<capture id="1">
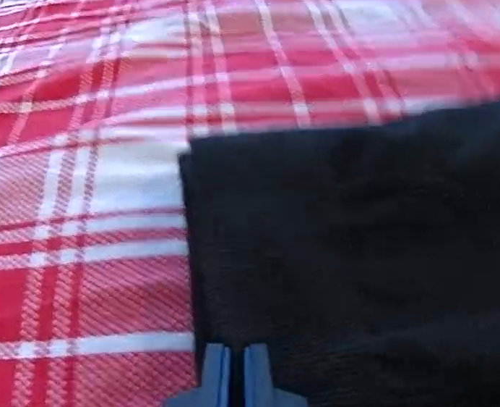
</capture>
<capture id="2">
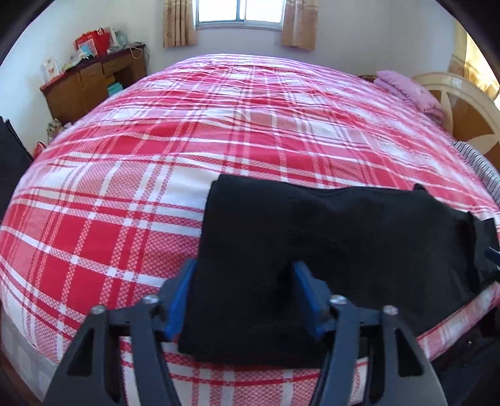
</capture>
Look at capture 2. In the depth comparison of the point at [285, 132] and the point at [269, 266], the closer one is the point at [269, 266].
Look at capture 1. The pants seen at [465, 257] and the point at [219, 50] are 208 millimeters apart.
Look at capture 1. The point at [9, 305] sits 156 millimeters from the camera.
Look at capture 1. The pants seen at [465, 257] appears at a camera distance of 147 millimeters.
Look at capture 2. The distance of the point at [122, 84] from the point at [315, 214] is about 2380 millimeters.
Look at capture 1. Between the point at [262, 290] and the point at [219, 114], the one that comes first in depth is the point at [262, 290].
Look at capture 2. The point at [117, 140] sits 188 millimeters from the camera.
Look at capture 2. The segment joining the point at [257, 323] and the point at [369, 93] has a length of 973 millimeters.
